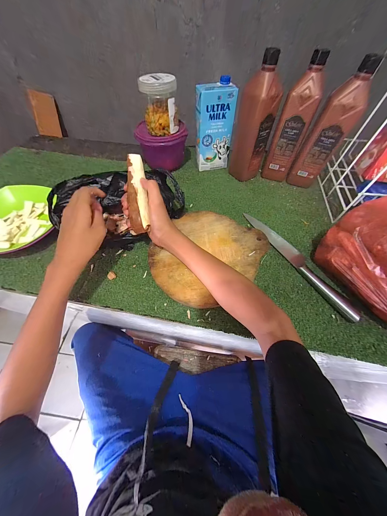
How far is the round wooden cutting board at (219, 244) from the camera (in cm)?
40.7
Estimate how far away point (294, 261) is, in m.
0.40
